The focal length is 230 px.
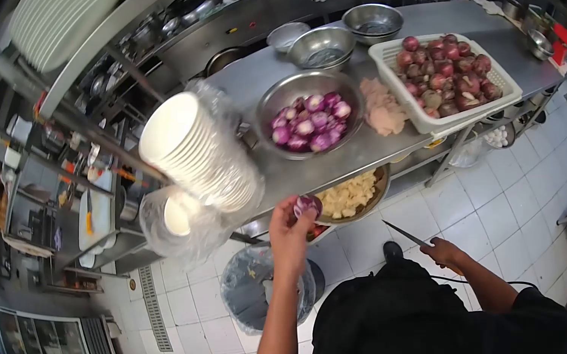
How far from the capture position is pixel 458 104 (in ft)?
1.37

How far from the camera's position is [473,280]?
13.00 inches

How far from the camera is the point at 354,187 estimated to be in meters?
0.83

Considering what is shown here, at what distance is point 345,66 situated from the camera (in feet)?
2.30

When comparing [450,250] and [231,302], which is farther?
[231,302]

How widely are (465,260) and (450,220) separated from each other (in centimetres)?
99.1

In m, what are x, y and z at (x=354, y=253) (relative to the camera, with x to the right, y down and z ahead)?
(0.412, 0.452, 1.267)

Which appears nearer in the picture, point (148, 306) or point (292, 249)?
point (292, 249)

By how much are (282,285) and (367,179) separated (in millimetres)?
608

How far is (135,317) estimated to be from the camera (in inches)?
57.90

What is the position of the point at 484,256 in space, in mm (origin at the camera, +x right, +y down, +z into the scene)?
(1251, 497, 978)

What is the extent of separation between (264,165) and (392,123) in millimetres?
377

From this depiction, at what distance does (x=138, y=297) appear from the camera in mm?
1565

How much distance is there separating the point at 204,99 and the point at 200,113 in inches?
1.71

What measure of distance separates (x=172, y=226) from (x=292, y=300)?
39.2 centimetres

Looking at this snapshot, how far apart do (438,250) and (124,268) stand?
7.818 ft

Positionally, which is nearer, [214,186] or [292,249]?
[292,249]

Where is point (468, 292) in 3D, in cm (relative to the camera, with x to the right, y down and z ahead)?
(38.0, 24.3, 32.3)

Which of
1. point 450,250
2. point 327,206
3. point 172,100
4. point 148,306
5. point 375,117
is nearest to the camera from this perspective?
point 172,100

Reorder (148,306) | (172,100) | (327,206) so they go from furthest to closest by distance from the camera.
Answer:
(148,306)
(327,206)
(172,100)

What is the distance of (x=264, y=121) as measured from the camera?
2.064 feet

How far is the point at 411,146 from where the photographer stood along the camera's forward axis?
1.836 feet

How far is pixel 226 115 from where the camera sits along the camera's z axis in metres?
0.40
